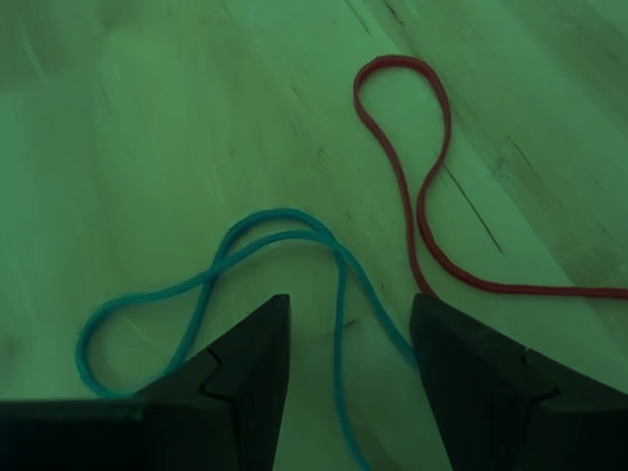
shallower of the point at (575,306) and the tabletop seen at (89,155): The point at (575,306).
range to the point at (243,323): 3 inches.
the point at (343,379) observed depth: 4 inches.
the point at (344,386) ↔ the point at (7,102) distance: 6 inches.
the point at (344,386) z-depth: 4 inches.
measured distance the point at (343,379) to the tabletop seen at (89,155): 4 inches.
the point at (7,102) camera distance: 6 inches.
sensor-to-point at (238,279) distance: 5 inches.
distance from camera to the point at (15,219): 5 inches.
